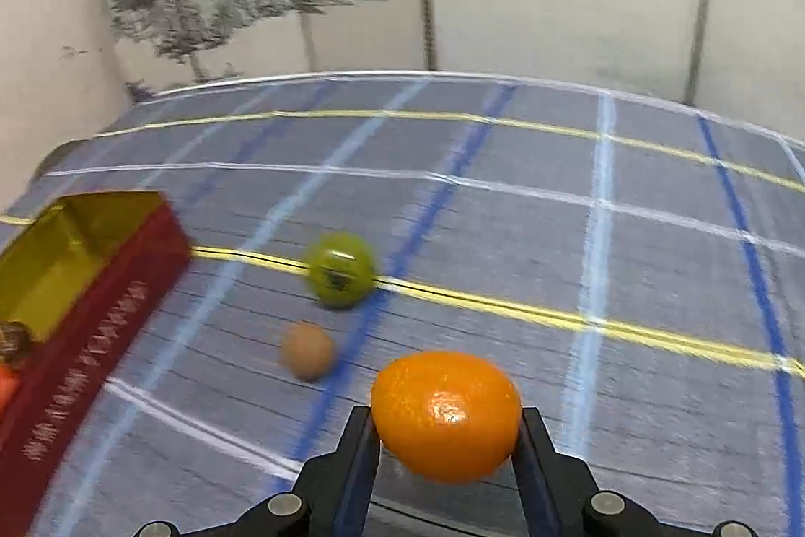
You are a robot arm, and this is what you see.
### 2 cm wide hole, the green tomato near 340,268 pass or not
No.

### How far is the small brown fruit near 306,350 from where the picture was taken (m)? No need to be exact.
0.18 m.

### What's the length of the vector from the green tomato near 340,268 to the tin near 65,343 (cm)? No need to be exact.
15 cm.

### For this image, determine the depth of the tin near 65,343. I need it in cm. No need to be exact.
16 cm.

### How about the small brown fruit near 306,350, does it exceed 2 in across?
No.

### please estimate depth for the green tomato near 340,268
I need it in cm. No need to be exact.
20 cm.

